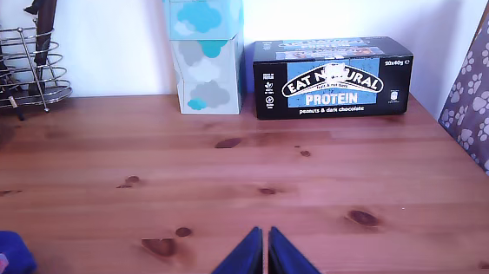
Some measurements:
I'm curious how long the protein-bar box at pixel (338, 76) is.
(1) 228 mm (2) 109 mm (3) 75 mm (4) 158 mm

1

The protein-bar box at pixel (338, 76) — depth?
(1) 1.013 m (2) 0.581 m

2

